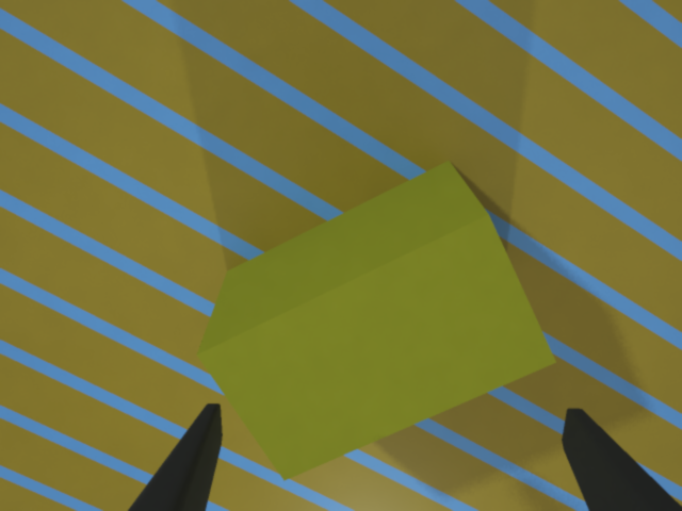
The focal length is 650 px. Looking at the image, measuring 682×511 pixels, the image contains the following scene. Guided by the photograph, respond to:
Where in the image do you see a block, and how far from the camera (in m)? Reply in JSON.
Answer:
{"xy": [371, 324], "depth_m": 0.149}

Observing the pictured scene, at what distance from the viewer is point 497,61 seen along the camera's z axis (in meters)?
0.176

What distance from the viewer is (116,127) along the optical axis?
0.593ft

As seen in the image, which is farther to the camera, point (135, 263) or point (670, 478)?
point (670, 478)

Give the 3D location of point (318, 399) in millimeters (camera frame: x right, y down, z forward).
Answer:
(-5, 35, 156)

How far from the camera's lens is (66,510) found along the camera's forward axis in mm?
230

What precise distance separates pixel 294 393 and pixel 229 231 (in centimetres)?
5.9

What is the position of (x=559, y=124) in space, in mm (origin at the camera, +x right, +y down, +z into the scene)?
(61, -37, 183)

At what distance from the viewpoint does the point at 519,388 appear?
21.5cm

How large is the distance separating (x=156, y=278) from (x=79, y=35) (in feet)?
0.233

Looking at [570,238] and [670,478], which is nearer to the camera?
[570,238]

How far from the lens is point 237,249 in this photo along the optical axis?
0.639 feet

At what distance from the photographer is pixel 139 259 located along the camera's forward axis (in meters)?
0.195

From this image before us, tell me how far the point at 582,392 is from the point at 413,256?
107mm

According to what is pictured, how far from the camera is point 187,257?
0.195 meters

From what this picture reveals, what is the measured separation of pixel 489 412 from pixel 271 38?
137 mm

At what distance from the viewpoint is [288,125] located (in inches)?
7.14
